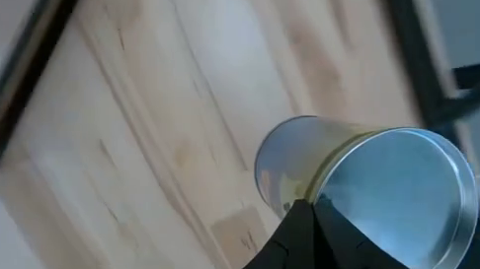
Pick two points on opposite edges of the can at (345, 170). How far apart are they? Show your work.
True span ≈ 11.0 cm
Edge pixels: (264, 139), (476, 221)
Span in pixels = sqrt((476 - 264)^2 + (221 - 139)^2) = 227 px
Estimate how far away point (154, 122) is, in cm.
26.0
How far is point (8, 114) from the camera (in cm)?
23.3
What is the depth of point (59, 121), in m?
0.245
